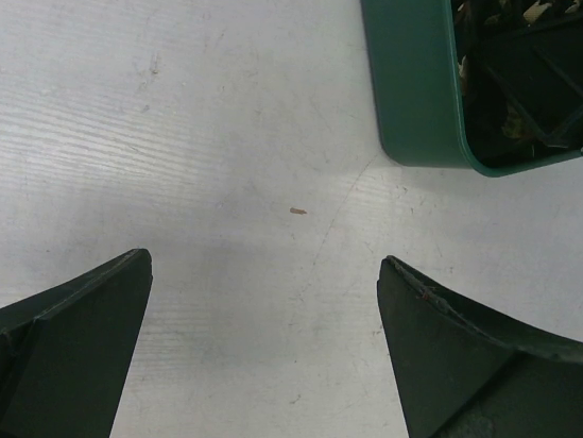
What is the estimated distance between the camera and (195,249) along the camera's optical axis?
0.255 m

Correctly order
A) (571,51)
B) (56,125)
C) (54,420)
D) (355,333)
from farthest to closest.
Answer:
(355,333), (56,125), (571,51), (54,420)

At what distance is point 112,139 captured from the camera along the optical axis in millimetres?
230

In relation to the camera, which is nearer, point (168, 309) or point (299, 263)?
point (168, 309)

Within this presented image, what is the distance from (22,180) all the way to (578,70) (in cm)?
28.0

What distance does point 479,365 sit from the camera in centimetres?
7.5

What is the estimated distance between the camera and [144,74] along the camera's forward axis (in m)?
0.235

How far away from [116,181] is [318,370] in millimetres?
186

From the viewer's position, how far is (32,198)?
216 mm

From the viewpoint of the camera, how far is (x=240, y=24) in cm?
25.7

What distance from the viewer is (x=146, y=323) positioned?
0.245 meters

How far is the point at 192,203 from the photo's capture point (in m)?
0.252

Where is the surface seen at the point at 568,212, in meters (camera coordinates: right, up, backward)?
(0.261, 0.006, -0.399)

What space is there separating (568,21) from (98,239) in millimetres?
262

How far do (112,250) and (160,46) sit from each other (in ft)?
0.397

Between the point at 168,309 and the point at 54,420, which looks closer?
the point at 54,420

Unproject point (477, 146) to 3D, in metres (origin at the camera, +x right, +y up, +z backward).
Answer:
(0.110, 0.043, -0.249)

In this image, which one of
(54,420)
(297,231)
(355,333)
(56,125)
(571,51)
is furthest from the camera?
(355,333)

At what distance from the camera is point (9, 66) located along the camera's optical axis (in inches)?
8.16

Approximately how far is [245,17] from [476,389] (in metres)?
0.247

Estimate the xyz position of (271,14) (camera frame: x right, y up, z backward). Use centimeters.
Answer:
(-1.3, 13.1, -26.4)

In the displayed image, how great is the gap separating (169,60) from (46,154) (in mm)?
87

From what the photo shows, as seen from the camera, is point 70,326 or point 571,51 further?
point 571,51
